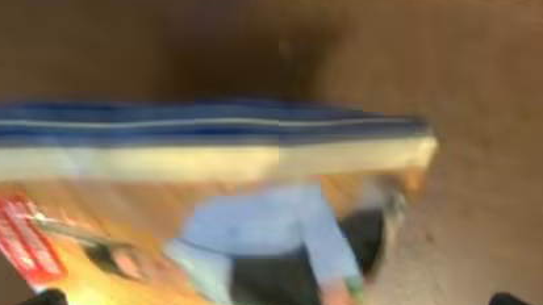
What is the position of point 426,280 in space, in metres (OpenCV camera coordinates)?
(0.067, 0.055, 0.182)

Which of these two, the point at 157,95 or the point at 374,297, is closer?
the point at 157,95

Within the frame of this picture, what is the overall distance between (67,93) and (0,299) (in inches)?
3.30

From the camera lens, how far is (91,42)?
6.01 inches

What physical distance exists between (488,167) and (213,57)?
121mm

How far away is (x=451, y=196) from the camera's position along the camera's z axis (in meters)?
0.177

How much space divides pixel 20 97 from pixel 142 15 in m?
0.053

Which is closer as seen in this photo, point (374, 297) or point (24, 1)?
point (24, 1)

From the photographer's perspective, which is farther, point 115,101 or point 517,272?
point 517,272

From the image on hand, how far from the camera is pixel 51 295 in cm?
8.9

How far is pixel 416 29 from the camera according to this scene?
0.165 m

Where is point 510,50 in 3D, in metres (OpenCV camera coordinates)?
(0.096, -0.041, 0.170)

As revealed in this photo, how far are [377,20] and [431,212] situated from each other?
8.1cm

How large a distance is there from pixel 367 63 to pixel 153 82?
8.1 centimetres

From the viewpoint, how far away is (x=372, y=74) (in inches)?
6.52

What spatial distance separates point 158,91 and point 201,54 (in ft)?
0.069

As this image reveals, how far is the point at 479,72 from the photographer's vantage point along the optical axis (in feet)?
0.559

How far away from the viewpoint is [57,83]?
0.153 metres

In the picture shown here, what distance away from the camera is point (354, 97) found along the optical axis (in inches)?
6.54

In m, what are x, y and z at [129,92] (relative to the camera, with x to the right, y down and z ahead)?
(-0.052, -0.022, 0.157)

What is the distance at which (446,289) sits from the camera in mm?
184
